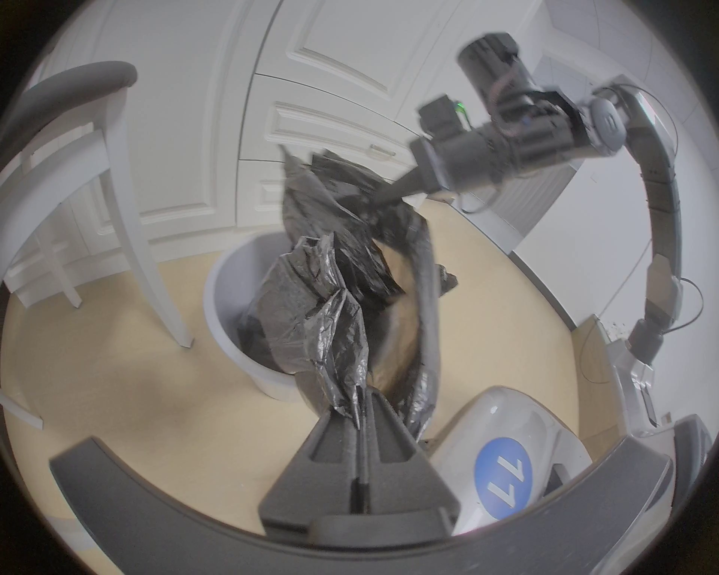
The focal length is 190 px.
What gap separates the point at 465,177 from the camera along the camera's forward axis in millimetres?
141

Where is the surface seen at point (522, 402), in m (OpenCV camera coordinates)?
(0.237, 0.166, 0.202)

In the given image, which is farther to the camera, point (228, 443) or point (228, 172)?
point (228, 172)

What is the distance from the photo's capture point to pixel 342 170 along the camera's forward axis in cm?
19.5

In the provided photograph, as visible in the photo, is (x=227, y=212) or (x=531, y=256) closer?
(x=227, y=212)

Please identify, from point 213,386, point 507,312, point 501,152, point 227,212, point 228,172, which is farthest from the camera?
point 507,312

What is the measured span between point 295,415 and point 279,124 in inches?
23.19

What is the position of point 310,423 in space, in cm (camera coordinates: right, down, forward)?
(-8.9, 25.3, 31.2)

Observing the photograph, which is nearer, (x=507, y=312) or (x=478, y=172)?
(x=478, y=172)

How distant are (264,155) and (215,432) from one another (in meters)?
0.561

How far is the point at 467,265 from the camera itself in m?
1.108

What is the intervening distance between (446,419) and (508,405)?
27.1 centimetres

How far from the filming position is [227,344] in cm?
14.3

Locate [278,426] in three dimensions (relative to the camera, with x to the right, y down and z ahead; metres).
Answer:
(-0.143, 0.248, 0.286)

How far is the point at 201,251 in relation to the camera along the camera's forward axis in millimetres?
444

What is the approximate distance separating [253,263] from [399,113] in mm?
575

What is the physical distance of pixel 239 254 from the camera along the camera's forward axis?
218 mm

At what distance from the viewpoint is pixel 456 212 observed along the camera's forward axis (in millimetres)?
2103

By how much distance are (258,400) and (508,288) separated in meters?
1.572

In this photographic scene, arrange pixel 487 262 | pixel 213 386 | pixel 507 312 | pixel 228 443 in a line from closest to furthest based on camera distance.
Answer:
pixel 228 443 < pixel 213 386 < pixel 507 312 < pixel 487 262

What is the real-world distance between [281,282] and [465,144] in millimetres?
179

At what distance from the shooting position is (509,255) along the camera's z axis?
189.1cm

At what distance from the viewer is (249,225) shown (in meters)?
0.479
